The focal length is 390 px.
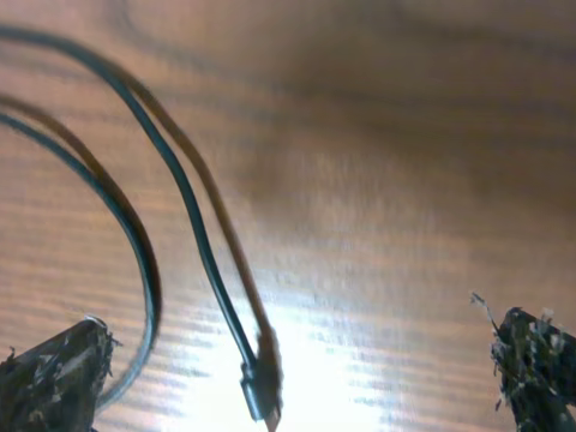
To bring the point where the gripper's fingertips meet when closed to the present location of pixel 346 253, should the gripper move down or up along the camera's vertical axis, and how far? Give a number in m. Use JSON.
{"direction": "up", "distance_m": 0.020}

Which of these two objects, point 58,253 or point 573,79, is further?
point 58,253

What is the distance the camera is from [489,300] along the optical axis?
14.5cm

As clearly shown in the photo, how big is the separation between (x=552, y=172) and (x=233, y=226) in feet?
0.397

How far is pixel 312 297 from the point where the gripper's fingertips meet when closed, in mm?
63

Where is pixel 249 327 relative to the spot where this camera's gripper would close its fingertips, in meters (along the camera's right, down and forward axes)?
(-0.017, 0.012, 0.069)

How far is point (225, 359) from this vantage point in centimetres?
16.7

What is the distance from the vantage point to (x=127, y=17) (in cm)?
16.1

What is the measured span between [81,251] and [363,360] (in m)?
0.131

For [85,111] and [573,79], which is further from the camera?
[85,111]

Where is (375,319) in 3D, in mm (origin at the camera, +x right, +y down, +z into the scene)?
(34, 41, 154)

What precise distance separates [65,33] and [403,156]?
152 millimetres

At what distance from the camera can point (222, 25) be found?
15.4cm

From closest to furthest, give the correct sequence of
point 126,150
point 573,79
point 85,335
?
point 85,335
point 573,79
point 126,150

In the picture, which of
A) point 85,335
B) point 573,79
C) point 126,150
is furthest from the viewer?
point 126,150

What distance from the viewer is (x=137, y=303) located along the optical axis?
17.2 centimetres

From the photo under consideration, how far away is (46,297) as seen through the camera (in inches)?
7.09

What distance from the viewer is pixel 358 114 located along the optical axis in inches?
5.81

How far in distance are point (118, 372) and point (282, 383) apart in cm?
7.6

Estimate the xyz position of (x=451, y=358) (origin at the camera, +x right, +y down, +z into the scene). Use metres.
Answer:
(0.063, 0.055, 0.149)

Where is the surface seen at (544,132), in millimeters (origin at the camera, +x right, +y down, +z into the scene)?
(91, -30, 137)

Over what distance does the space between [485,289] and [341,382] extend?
67 millimetres

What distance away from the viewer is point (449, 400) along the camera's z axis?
5.95 inches

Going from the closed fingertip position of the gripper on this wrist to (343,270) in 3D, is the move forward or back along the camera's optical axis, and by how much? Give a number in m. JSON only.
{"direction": "forward", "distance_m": 0.059}

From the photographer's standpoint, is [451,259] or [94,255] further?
[94,255]

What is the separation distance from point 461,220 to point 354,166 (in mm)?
45

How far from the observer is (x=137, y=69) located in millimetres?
162
